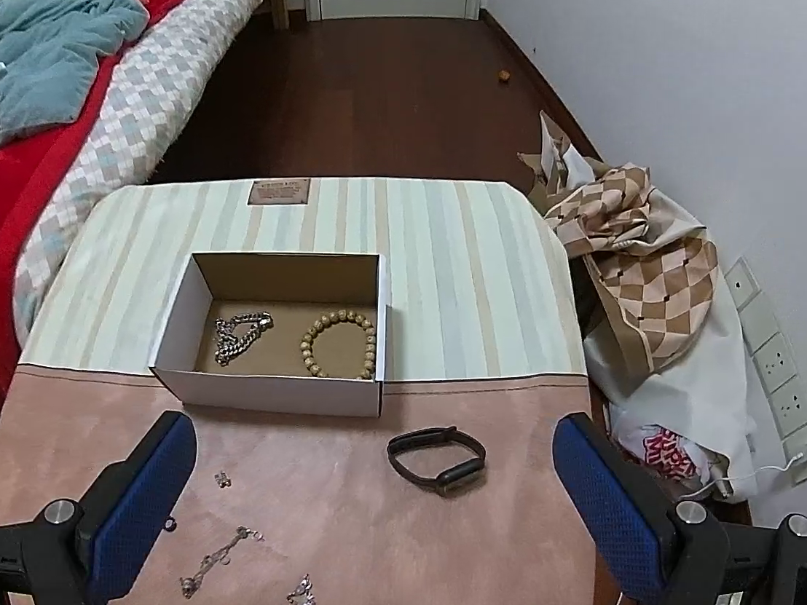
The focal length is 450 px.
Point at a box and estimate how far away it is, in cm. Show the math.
Position in the image: (293, 286)
Edge pixels: (266, 411), (273, 253)
Size in pixels = √((273 − 266)² + (411 − 253)²) = 158 px
Physical size ≈ 14.0 cm
Distance = focal length × physical size / size in pixels = 450 × 14.0 / 158 = 39.9 cm
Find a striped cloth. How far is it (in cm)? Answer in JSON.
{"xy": [479, 277], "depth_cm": 46.5}
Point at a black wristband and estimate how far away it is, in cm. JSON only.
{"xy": [467, 470], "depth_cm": 31.2}
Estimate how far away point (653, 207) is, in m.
0.816
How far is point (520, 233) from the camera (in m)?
0.493
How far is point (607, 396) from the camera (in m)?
0.793
